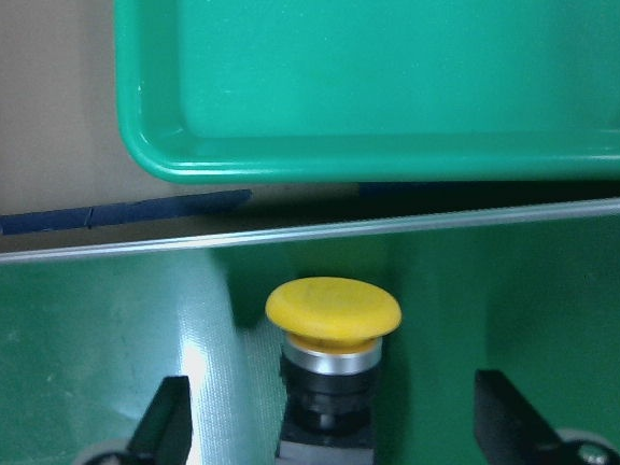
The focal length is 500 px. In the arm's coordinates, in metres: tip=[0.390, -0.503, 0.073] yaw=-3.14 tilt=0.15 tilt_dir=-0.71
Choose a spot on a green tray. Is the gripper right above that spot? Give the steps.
Green tray: at (323, 64)
Where the gripper would land: (329, 386)
Error right in the image ≈ -0.004 m
Error up in the image ≈ 0.121 m
Image right, in the arm's axes = (cos(yaw), sin(yaw)) = (cos(-3.14), sin(-3.14)) = (-1.000, -0.002)
Image up, in the arm's axes = (-sin(yaw), cos(yaw)) = (0.002, -1.000)
Move = error right × image right + error up × image up = -0.004 × (-1.000, -0.002) + 0.121 × (0.002, -1.000) = (0.004, -0.121) m
Goal = tip + move = (0.390, -0.503) + (0.004, -0.121) = (0.394, -0.624) m
Distance to move = √(0.004² + (-0.121)²) = 0.121 m
Lined up (within 0.02 m)? 0.121 ≥ 0.02, so no
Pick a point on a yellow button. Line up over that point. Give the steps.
Yellow button: at (329, 311)
Where the gripper would land: (329, 386)
Error right in the image ≈ 0.001 m
Error up in the image ≈ 0.025 m
Image right, in the arm's axes = (cos(yaw), sin(yaw)) = (cos(-3.14), sin(-3.14)) = (-1.000, -0.002)
Image up, in the arm's axes = (-sin(yaw), cos(yaw)) = (0.002, -1.000)
Move = error right × image right + error up × image up = 0.001 × (-1.000, -0.002) + 0.025 × (0.002, -1.000) = (-0.001, -0.025) m
Goal = tip + move = (0.390, -0.503) + (-0.001, -0.025) = (0.389, -0.528) m
Distance to move = √((-0.001)² + (-0.025)²) = 0.025 m
Lined up to begin with (within 0.02 m)? 0.025 ≥ 0.02, so no
